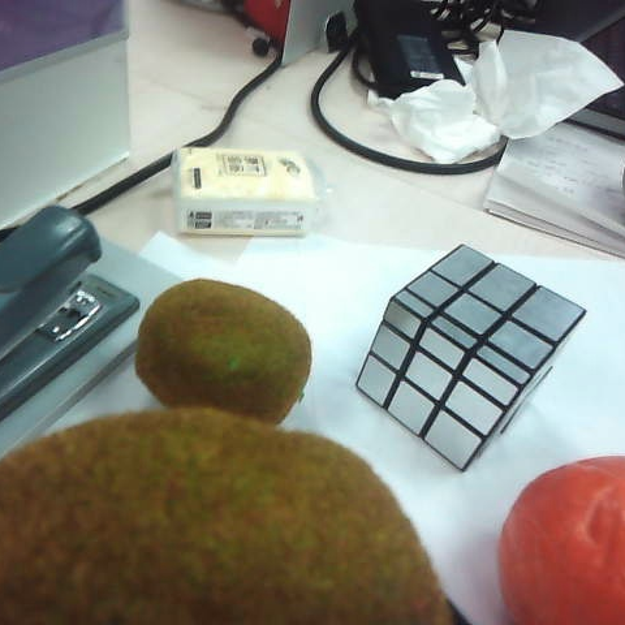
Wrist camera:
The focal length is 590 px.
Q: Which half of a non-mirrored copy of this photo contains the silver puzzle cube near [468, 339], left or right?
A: right
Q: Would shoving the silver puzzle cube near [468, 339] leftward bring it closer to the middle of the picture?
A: yes
